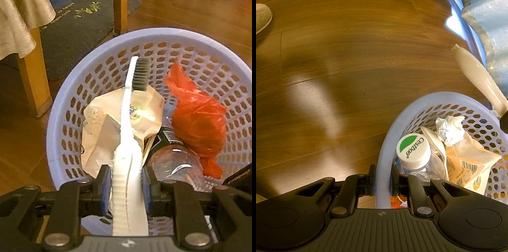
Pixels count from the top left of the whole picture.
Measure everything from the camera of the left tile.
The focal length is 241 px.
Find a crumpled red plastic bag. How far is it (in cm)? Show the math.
Pixel: (198, 121)
Opposite edges: (171, 124), (225, 116)
Apparent size = sqrt((225 - 171)**2 + (124 - 116)**2) = 55 px
Actual size ~ 6.4 cm
Depth = focal length * actual size / apparent size = 241 * 6.4 / 55 = 28.0 cm
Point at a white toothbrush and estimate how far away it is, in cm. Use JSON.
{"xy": [126, 133], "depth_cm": 17.1}
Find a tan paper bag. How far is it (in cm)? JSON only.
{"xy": [101, 130], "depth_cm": 25.4}
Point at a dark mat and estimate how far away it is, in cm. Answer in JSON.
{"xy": [75, 27], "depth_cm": 74.1}
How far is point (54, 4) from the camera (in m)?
0.855
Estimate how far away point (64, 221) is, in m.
0.069
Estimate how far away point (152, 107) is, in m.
0.281
